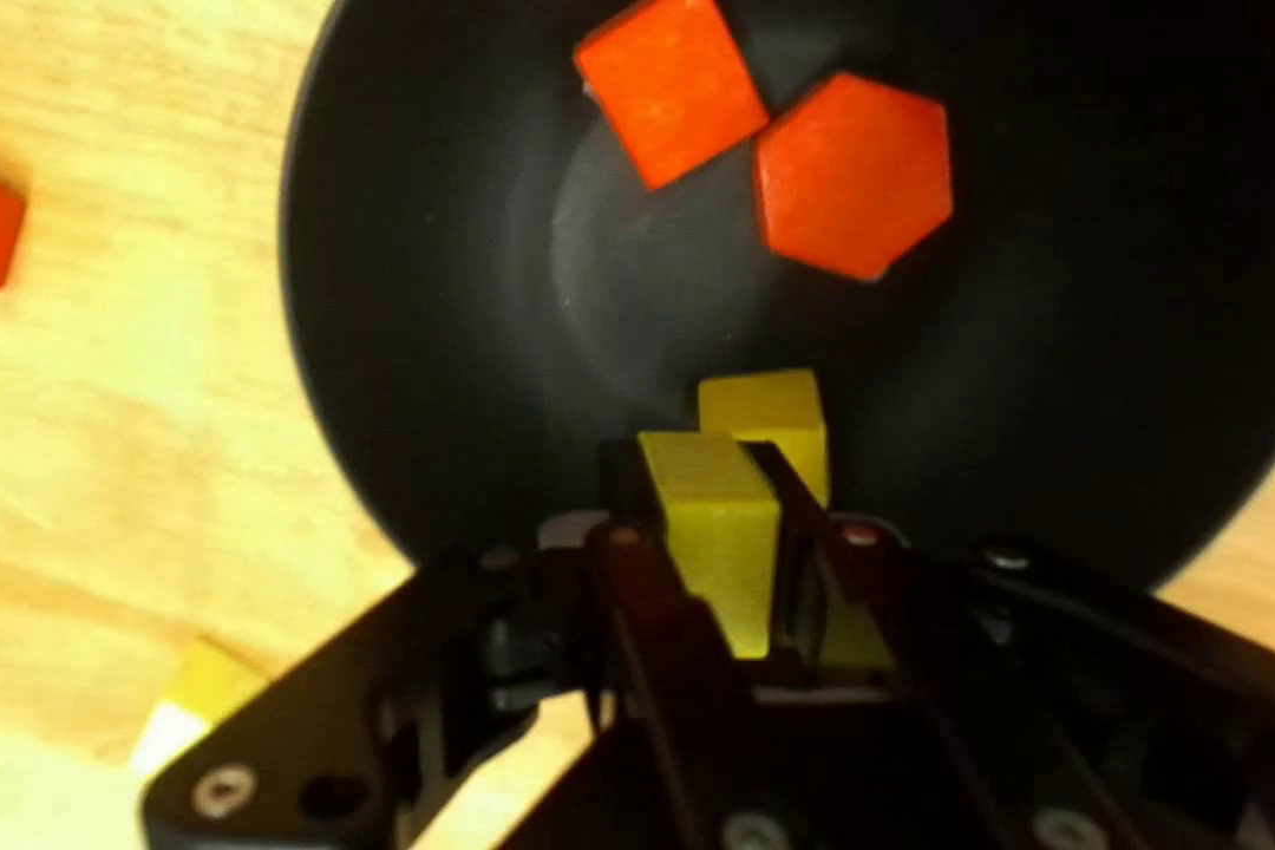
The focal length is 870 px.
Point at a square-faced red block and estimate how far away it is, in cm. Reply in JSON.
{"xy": [672, 93], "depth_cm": 17.1}
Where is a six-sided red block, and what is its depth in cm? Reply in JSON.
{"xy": [857, 178], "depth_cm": 17.2}
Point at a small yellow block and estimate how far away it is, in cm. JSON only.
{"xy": [720, 560], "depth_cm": 13.8}
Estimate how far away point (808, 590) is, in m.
0.130
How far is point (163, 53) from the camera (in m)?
0.212
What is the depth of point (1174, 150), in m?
0.147
